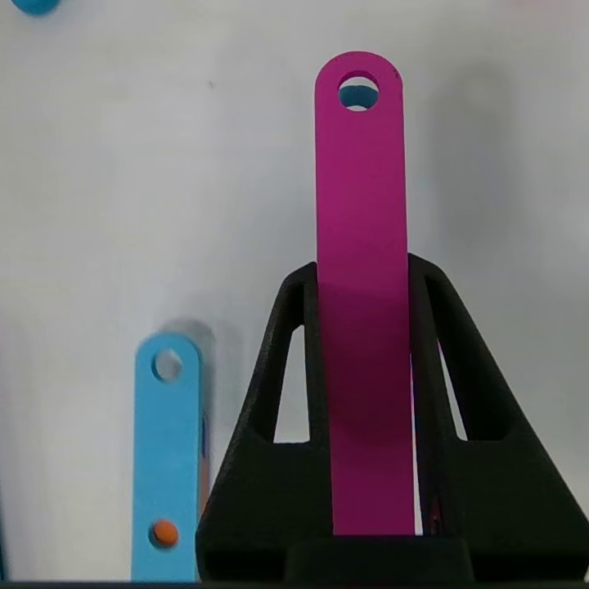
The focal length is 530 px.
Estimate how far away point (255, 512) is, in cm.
7.5
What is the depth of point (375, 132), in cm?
11.8
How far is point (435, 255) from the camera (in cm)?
15.7
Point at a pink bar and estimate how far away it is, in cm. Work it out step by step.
Position in the image: (362, 287)
Edges: (318, 295), (408, 292)
Apparent size = √((408 − 318)² + (295 − 292)²) = 90 px
Physical size ≈ 2.0 cm
Depth = focal length × physical size / apparent size = 530 × 2.0 / 90 = 11.8 cm
